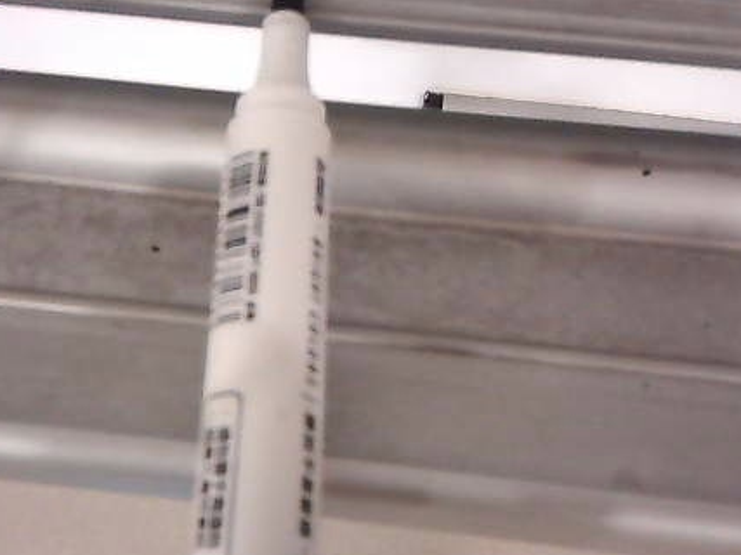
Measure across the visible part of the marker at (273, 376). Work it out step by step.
Real size ~ 1.5 cm
Edge pixels: (203, 374), (324, 379)
Size in the image = sqrt((324 - 203)**2 + (379 - 374)**2) = 121 px
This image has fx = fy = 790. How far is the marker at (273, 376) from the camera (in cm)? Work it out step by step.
Depth = focal length * real size / size in the image = 790 * 1.5 / 121 = 9.8 cm
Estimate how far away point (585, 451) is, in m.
0.113
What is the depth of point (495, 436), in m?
0.114
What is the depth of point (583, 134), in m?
0.133
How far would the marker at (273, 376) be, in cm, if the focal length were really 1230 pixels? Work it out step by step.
Depth = focal length * real size / size in the image = 1230 * 1.5 / 121 = 15.2 cm
